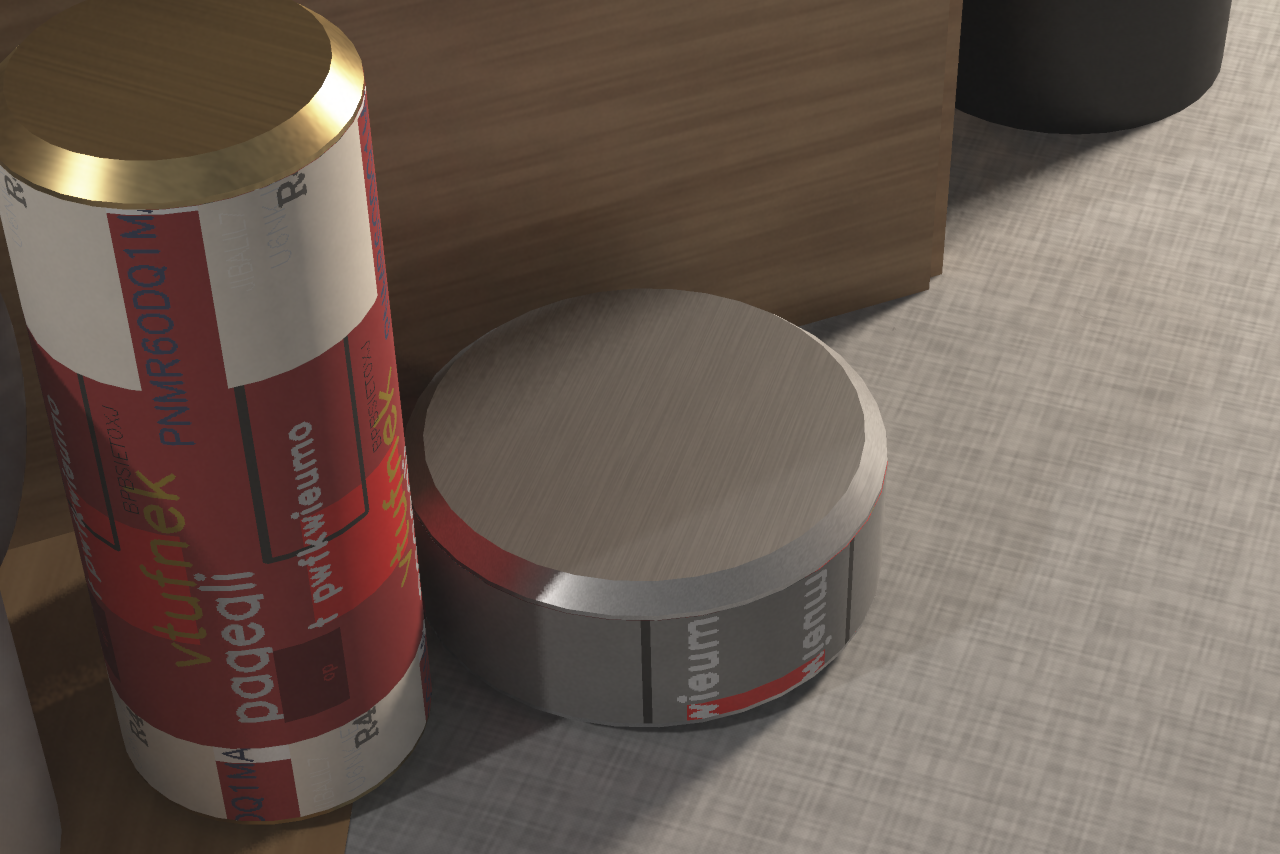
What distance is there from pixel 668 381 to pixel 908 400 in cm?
6.8

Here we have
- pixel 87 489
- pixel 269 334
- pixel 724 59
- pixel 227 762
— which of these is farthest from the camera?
pixel 724 59

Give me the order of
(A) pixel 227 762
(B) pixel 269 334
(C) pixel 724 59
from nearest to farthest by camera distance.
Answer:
(B) pixel 269 334 → (A) pixel 227 762 → (C) pixel 724 59

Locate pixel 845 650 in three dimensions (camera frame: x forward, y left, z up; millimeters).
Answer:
(444, -36, -40)

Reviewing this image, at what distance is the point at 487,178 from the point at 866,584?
0.10 m

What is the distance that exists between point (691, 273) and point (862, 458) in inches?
3.01

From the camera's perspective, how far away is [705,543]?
414 millimetres

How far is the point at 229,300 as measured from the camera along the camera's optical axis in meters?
0.34

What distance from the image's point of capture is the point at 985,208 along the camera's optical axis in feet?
1.77

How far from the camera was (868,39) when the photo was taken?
1.549 feet

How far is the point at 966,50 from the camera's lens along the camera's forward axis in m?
0.56

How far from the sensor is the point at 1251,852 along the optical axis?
408mm

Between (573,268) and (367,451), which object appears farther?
(573,268)

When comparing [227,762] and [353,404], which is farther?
[227,762]

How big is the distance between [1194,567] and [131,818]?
194 millimetres

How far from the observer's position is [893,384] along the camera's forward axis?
1.632ft

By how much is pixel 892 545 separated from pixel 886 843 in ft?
0.23

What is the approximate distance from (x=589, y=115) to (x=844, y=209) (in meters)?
0.07

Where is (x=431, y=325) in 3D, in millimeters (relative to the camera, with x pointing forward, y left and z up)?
(473, 39, 19)

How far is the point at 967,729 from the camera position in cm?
42.9

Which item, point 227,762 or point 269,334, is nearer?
point 269,334

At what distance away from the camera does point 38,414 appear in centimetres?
45.0

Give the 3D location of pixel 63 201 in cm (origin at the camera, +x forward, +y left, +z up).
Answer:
(33.0, 7.6, 3.0)
